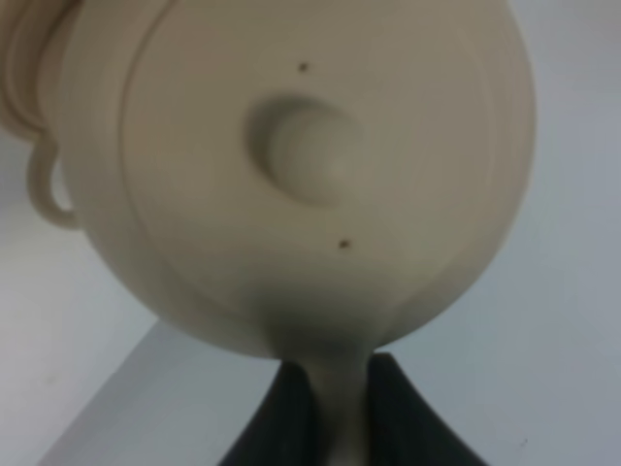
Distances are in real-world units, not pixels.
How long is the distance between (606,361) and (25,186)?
311mm

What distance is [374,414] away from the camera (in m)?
0.100

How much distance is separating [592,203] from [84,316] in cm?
27.7

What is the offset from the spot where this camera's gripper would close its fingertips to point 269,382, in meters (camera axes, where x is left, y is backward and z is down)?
(0.031, -0.268, 0.066)

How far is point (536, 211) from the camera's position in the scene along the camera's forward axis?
0.339 m

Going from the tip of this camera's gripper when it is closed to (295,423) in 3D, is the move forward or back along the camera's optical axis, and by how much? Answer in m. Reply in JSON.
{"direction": "back", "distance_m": 0.029}

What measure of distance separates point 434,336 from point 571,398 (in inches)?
3.29

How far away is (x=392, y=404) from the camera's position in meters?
0.095

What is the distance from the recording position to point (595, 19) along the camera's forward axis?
328 mm

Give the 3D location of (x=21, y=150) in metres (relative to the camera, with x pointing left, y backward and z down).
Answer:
(0.082, -0.169, -0.025)

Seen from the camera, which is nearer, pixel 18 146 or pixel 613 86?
pixel 18 146

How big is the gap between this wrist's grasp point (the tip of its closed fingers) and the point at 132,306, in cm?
22.3

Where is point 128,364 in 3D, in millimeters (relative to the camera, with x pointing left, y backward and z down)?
(116, -380, 82)

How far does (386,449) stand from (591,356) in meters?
0.289

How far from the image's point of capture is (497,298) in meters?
0.346

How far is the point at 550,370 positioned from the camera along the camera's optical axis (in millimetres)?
343

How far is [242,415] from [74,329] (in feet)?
0.487

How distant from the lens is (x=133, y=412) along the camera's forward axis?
1.329ft

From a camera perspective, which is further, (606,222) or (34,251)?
(606,222)

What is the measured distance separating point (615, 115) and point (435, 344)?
16.5 centimetres

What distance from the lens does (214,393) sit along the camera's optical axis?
1.292 feet

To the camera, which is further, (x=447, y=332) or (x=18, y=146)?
(x=447, y=332)

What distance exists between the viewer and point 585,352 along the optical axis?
1.108 feet

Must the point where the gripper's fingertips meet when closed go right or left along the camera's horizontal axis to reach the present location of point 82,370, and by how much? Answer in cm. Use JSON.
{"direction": "left", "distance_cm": 12.9}

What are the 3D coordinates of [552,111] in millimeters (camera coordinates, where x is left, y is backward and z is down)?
(-138, -335, -71)
